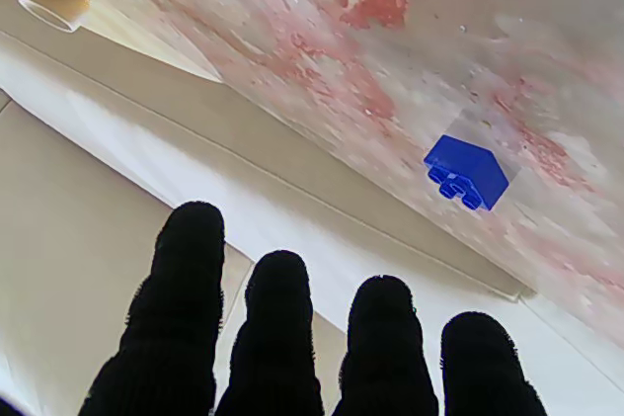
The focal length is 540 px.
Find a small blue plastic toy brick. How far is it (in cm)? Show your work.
Position in the image: (464, 168)
Endpoints: (429, 154), (504, 192)
Size in pixels = √((504 − 429)² + (192 − 154)²) = 84 px
True size ≈ 4.2 cm
Distance = focal length × true size / size in pixels = 540 × 4.2 / 84 = 27.0 cm
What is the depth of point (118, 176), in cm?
56.6
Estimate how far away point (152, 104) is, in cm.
57.1
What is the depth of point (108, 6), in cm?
62.7
